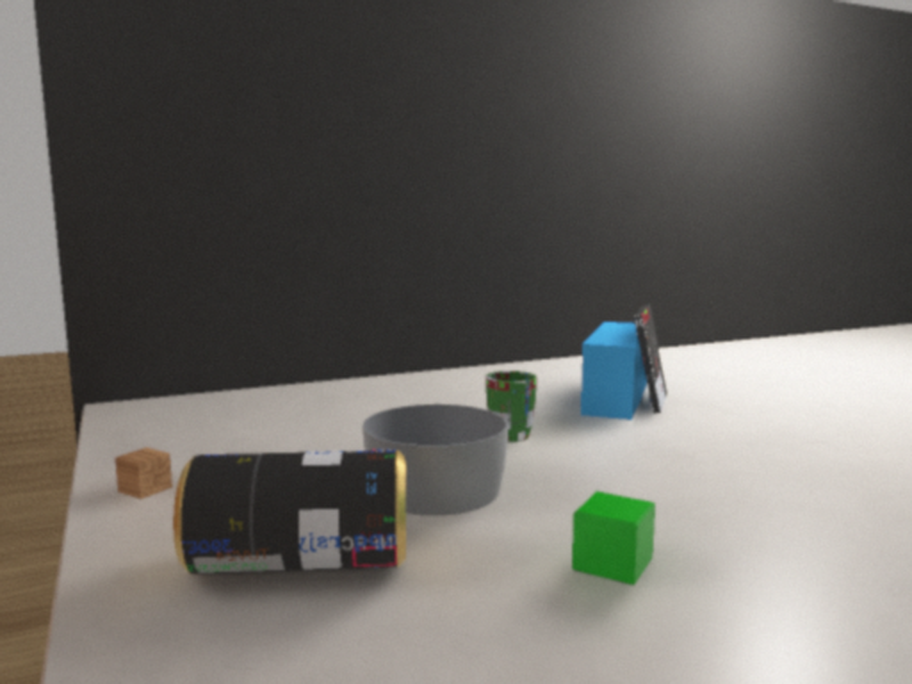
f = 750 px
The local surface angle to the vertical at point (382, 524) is 8 deg.
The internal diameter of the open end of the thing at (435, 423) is 101 mm.
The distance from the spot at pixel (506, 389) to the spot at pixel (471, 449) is 153 mm.
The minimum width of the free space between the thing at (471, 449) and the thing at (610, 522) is 82 mm.
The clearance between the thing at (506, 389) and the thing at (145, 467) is 262 mm.
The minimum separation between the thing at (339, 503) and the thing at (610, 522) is 93 mm.
